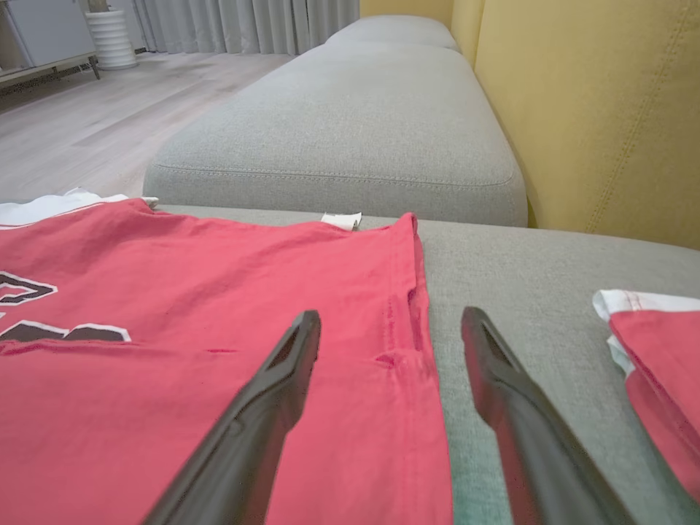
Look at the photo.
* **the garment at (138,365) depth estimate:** 0.17m
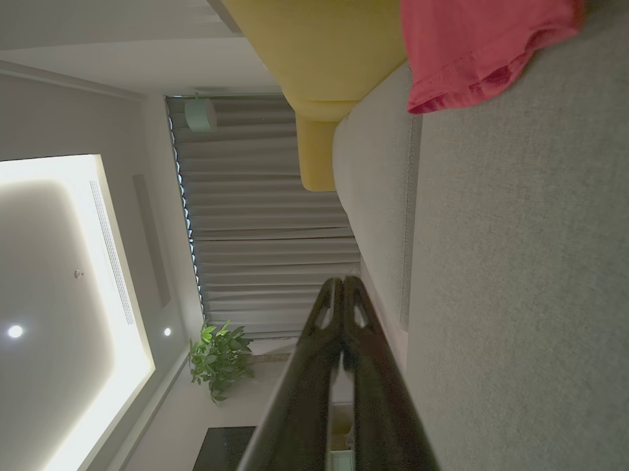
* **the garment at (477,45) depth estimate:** 0.17m
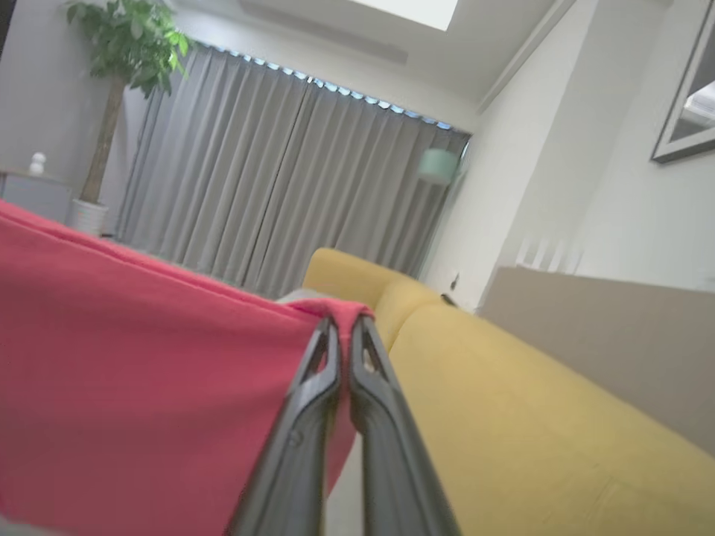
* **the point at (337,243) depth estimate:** 3.52m
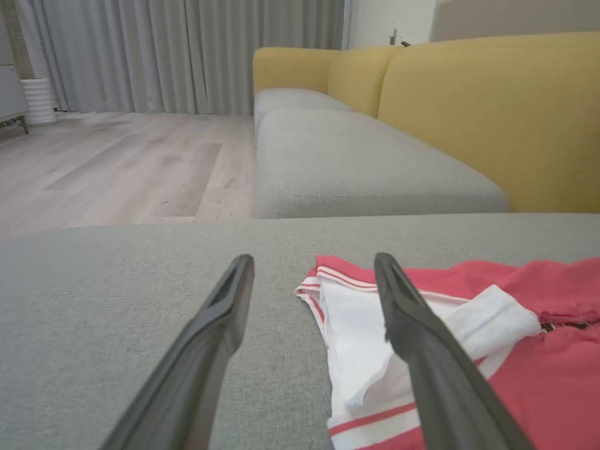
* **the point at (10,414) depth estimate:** 0.17m
